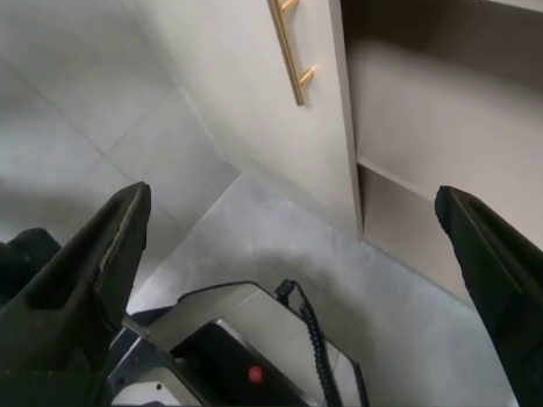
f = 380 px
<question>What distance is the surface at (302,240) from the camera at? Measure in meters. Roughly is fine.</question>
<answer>0.99 meters</answer>
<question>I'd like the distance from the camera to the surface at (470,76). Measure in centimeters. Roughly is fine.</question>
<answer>60 centimeters</answer>
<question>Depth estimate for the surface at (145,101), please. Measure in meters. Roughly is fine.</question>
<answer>0.74 meters</answer>
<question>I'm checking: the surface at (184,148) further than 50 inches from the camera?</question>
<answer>no</answer>
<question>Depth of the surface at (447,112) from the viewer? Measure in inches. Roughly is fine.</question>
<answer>23 inches</answer>
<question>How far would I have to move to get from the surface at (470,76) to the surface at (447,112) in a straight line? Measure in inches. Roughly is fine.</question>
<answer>3 inches</answer>
